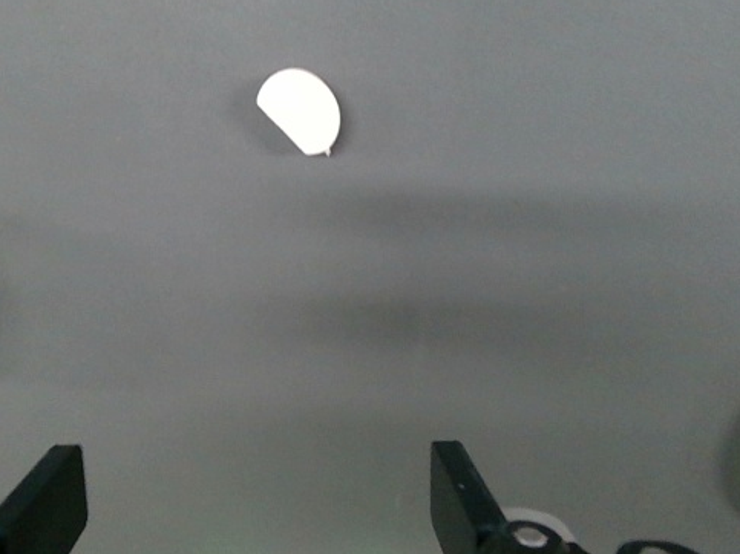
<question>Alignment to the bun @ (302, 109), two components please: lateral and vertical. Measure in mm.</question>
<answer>13 mm to the right, then 143 mm up</answer>
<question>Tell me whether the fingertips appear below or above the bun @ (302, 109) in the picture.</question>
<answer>below</answer>
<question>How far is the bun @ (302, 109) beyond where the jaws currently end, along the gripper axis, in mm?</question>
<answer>265 mm</answer>
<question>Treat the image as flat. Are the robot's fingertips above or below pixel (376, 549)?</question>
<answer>above</answer>
